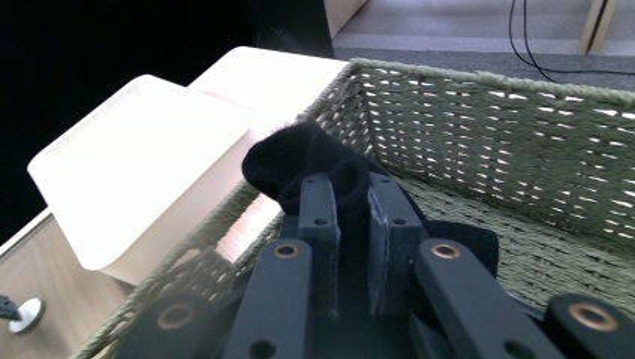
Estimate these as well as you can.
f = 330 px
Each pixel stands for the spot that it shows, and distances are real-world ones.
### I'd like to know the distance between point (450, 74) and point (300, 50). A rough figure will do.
Somewhere around 1355 millimeters.

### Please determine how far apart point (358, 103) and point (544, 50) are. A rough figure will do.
Looks like 1362 millimeters.

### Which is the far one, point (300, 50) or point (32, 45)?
Probably point (300, 50).

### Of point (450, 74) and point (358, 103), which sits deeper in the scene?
Point (358, 103) lies farther out.

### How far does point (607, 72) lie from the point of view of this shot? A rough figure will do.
I'd estimate 1092 millimeters.

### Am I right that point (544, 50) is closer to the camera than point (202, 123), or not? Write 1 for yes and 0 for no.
0

